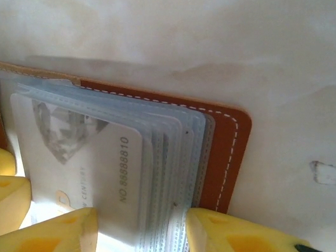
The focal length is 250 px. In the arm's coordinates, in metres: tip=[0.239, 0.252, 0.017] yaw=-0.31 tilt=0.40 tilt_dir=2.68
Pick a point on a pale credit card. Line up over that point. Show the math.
Pale credit card: pixel (98, 161)
Spot straight below the gripper: (144, 219)
Error right in the image ~ -0.013 m
Error up in the image ~ 0.026 m
Image right, in the arm's axes = (cos(yaw), sin(yaw)) = (cos(-0.31), sin(-0.31)) = (0.952, -0.305)
Image up, in the arm's axes = (-sin(yaw), cos(yaw)) = (0.305, 0.952)
Move = error right * image right + error up * image up = -0.013 * (0.952, -0.305) + 0.026 * (0.305, 0.952) = (-0.004, 0.029) m
New position = tip + move = (0.239, 0.252) + (-0.004, 0.029) = (0.235, 0.281) m
Distance to move = sqrt((-0.004)**2 + 0.029**2) = 0.029 m
Lined up already (within 0.02 m)? 0.029 >= 0.02, so no
